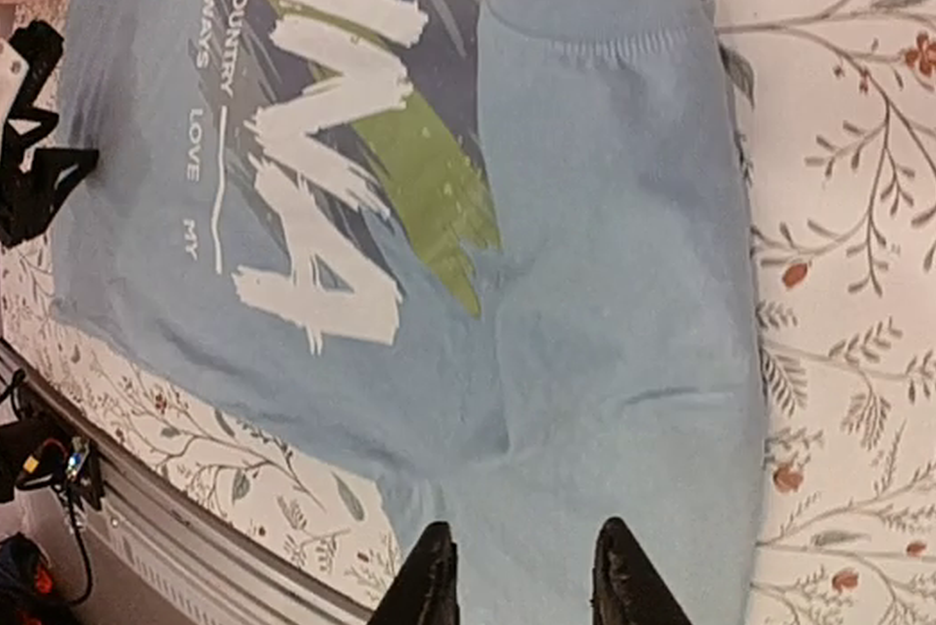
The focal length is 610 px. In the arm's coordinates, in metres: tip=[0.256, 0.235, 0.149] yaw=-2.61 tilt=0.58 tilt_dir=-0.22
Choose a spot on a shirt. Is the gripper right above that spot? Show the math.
Shirt: pixel (568, 253)
Where the gripper would land: (680, 353)
Offset right in the image ≈ -0.041 m
Offset up in the image ≈ 0.037 m
Image right, in the arm's axes = (cos(yaw), sin(yaw)) = (cos(-2.61), sin(-2.61)) = (-0.862, -0.507)
Image up, in the arm's axes = (-sin(yaw), cos(yaw)) = (0.507, -0.862)
Move = offset right · image right + offset up · image up = -0.041 · (-0.862, -0.507) + 0.037 · (0.507, -0.862) = (0.054, -0.011) m
New position = tip + move = (0.256, 0.235) + (0.054, -0.011) = (0.310, 0.224) m
Length of the move = √(0.054² + (-0.011)²) = 0.055 m
Lined up (within 0.02 m)? 0.055 ≥ 0.02, so no
